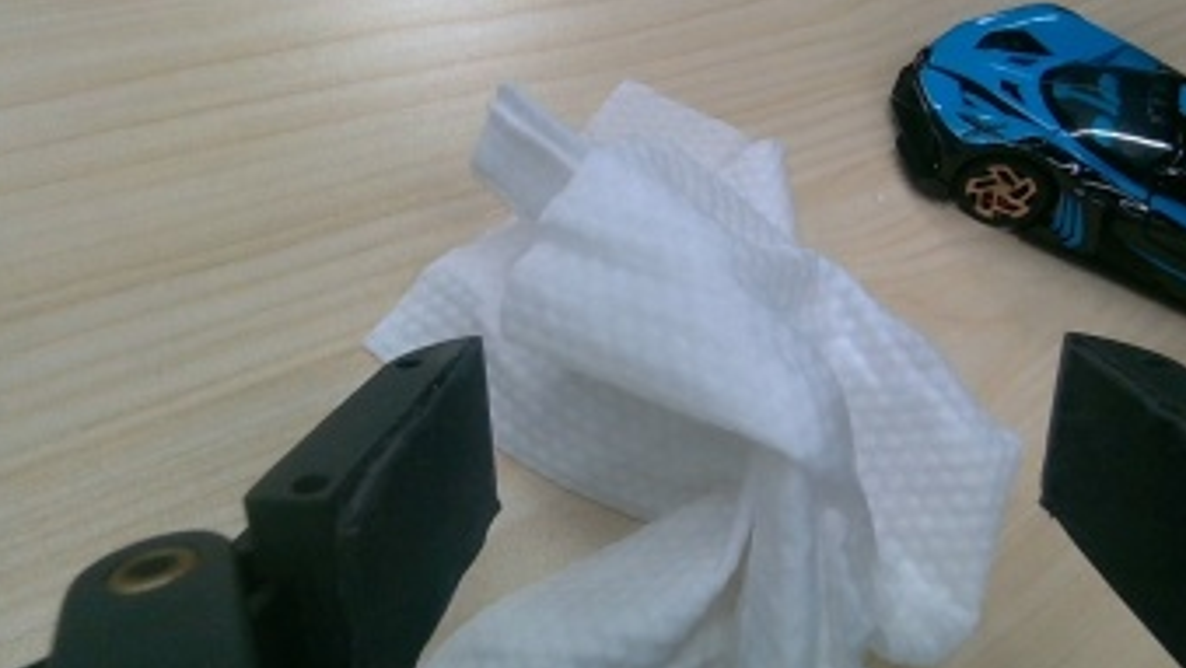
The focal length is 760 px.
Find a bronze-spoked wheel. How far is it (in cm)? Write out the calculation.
Pixel: (1002, 190)
Endpoints: (953, 190), (1054, 190)
Span in the image = 1054 − 953 = 101 px
Real span ≈ 2.3 cm
Depth = focal length × real span / span in the image = 760 × 2.3 / 101 = 17.3 cm
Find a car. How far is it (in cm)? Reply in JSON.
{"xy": [1075, 141], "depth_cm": 18.3}
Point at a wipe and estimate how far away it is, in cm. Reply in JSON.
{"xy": [718, 393], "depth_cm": 10.2}
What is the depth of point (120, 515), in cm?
12.1
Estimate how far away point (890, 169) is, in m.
0.198
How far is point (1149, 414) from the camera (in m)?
0.077
